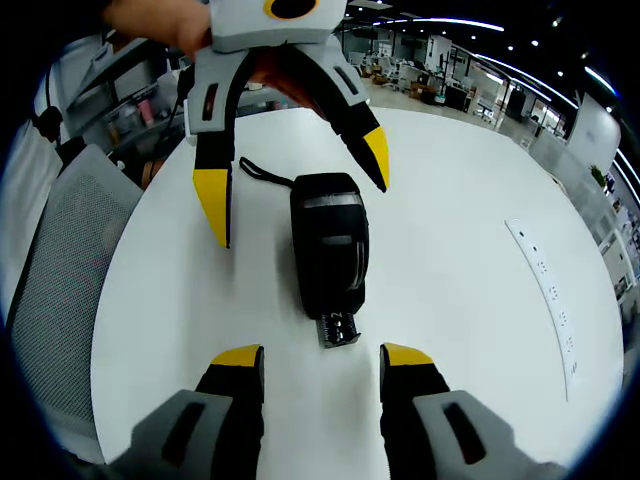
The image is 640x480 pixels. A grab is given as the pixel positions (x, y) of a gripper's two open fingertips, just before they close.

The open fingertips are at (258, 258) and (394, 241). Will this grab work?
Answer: Yes

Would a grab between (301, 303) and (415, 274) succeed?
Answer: No

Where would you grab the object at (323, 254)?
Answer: [[275, 259], [381, 249]]

